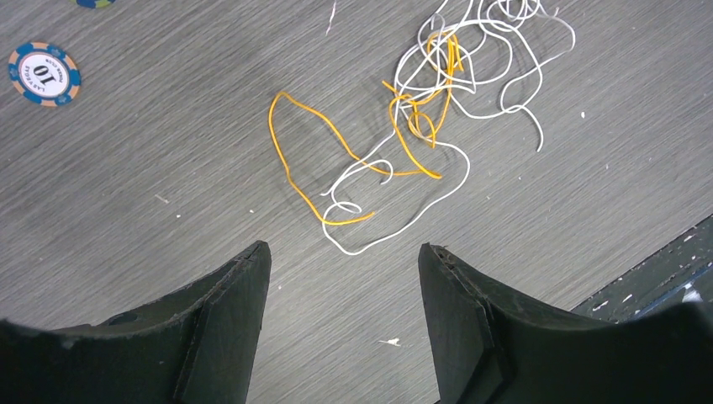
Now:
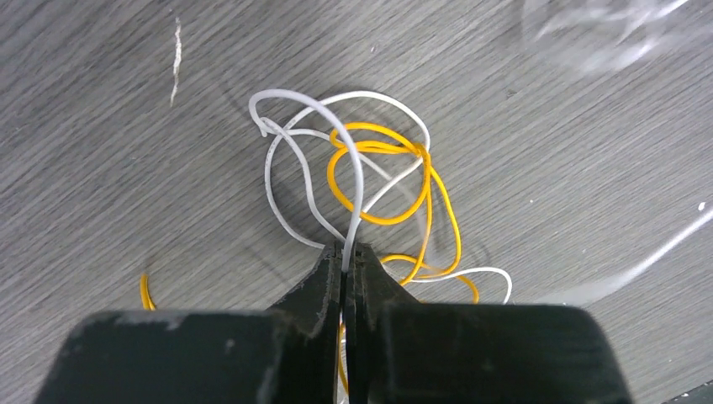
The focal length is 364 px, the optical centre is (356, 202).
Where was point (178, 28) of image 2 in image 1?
[335, 2]
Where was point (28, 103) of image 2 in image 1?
[270, 30]
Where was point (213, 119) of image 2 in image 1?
[342, 43]
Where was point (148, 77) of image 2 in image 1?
[319, 22]
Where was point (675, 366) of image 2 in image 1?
[604, 247]
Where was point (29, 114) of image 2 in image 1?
[269, 35]
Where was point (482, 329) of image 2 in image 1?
on the gripper
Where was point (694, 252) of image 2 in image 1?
[588, 146]
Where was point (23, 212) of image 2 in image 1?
[251, 84]
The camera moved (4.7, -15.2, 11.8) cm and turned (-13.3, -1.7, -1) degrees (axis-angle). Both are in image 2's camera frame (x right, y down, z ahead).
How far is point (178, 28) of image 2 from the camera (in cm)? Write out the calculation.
Same point in image 1: (335, 2)
Lens distortion: small
Corrected for the turn = (335, 2) rotated by (13.3, 1.7, 1) degrees = (348, -127)
Parallax in x = 348 - 178 = 170 px
Pixels from centre = 348 - 356 = -8 px
Depth = (focal length * move right - pixels from centre * move ahead) / parallax = (364 * 4.7 - (-8) * 11.8) / 170 = (1710.8 - (-94.4)) / 170 = 1805.2 / 170 = 10.6 cm
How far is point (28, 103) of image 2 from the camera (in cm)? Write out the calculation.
Same point in image 1: (270, 30)
Lens distortion: small
Corrected for the turn = (270, 30) rotated by (13.3, 1.7, 1) degrees = (273, -88)
Parallax in x = 273 - 28 = 245 px
Pixels from centre = 273 - 356 = -83 px
Depth = (focal length * move right - pixels from centre * move ahead) / parallax = (364 * 4.7 - (-83) * 11.8) / 245 = (1710.8 - (-979.4)) / 245 = 2690.2 / 245 = 11.0 cm
